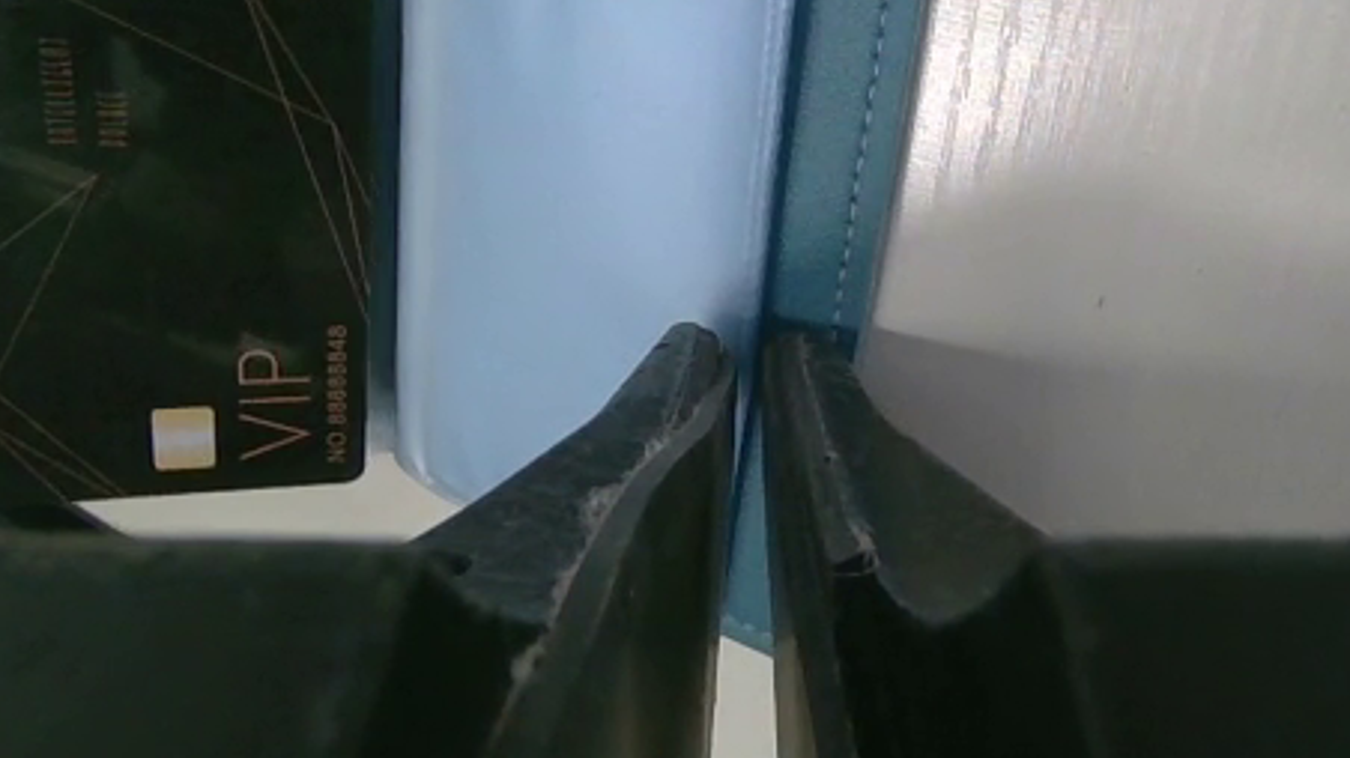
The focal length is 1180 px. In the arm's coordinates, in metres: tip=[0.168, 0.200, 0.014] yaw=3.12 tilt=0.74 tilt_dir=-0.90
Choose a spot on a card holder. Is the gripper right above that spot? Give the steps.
Card holder: pixel (604, 204)
Where the gripper would land: (770, 340)
Error right in the picture: about -0.025 m
Error up in the picture: about 0.014 m
Picture right, in the arm's axes = (cos(yaw), sin(yaw)) = (cos(3.12), sin(3.12)) = (-1.000, 0.022)
Picture up, in the arm's axes = (-sin(yaw), cos(yaw)) = (-0.022, -1.000)
Move = error right * picture right + error up * picture up = -0.025 * (-1.000, 0.022) + 0.014 * (-0.022, -1.000) = (0.025, -0.015) m
New position = tip + move = (0.168, 0.200) + (0.025, -0.015) = (0.193, 0.185) m
Length of the move = sqrt(0.025^2 + (-0.015)^2) = 0.029 m
Lined up (within 0.02 m)? 0.029 >= 0.02, so no
